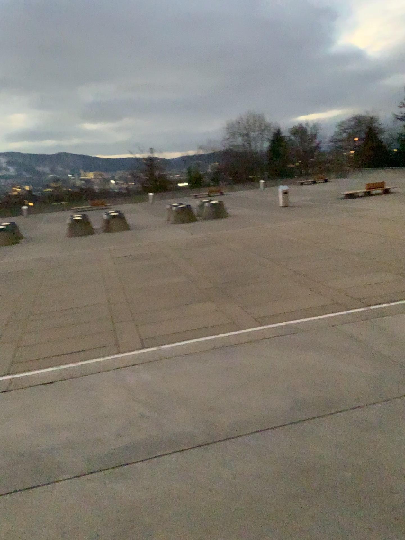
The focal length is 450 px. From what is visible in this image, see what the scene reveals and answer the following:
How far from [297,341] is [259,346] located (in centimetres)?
35

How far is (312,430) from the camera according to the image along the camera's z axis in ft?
8.91

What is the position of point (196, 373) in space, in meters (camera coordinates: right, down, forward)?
(-0.04, 0.90, 3.69)

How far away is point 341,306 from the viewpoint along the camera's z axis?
4.90m

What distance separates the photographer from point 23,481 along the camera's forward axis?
8.28ft

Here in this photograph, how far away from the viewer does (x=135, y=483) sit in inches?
95.0

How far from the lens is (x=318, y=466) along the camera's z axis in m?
2.39

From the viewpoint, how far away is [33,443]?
2891 millimetres

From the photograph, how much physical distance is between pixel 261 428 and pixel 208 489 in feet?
1.98

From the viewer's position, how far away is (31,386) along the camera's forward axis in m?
3.75

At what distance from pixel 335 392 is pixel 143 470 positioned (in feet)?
4.68

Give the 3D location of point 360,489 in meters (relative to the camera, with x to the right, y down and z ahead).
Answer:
(0.78, 1.11, 2.20)

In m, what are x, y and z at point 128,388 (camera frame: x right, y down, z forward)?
(-0.58, 0.98, 3.55)

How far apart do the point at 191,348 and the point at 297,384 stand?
1245 millimetres

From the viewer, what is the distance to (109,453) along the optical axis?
2.70m

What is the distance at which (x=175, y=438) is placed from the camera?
9.12ft

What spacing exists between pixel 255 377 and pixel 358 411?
0.87 metres
